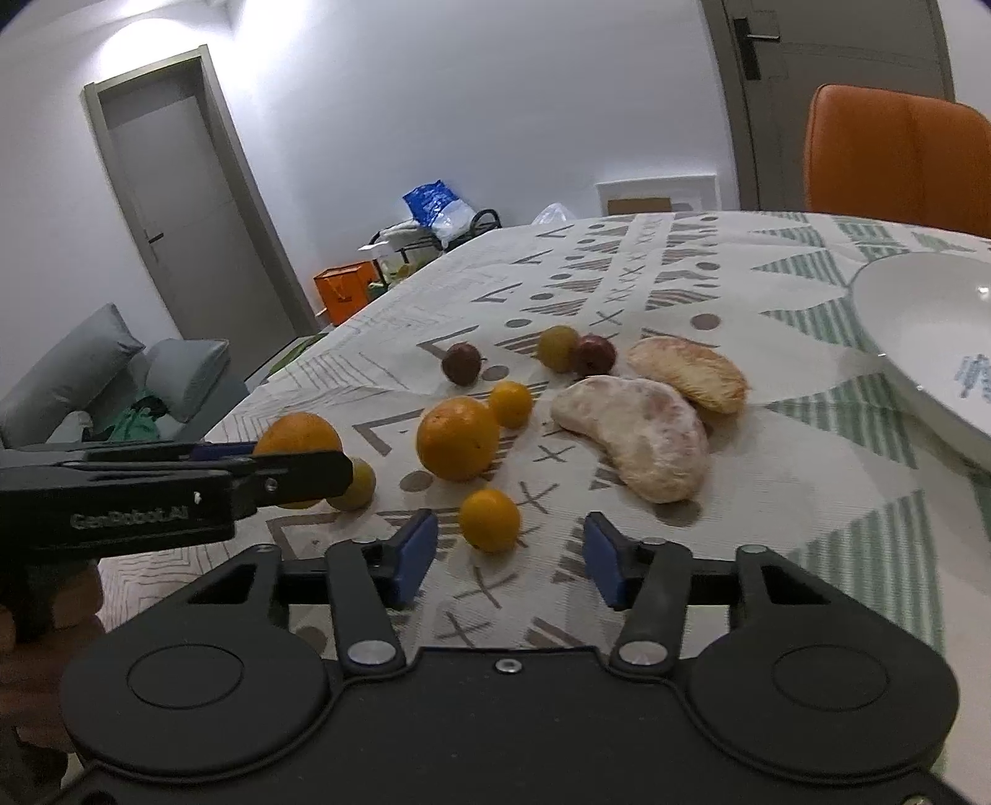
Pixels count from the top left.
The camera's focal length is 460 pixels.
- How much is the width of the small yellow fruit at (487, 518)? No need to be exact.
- 24 mm
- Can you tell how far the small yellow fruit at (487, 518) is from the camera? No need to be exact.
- 172 mm
